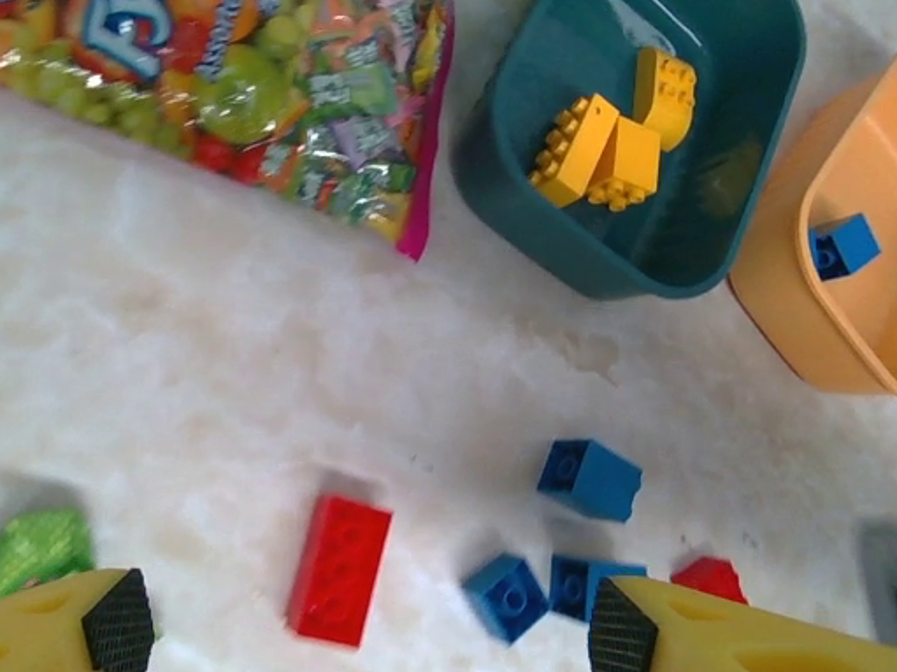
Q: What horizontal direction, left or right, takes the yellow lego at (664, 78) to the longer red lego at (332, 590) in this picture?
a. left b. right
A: a. left
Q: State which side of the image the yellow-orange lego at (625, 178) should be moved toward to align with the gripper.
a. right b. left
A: b. left
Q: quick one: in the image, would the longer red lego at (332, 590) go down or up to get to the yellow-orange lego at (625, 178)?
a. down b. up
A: b. up
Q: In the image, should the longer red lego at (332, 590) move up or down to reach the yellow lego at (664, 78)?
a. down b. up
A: b. up
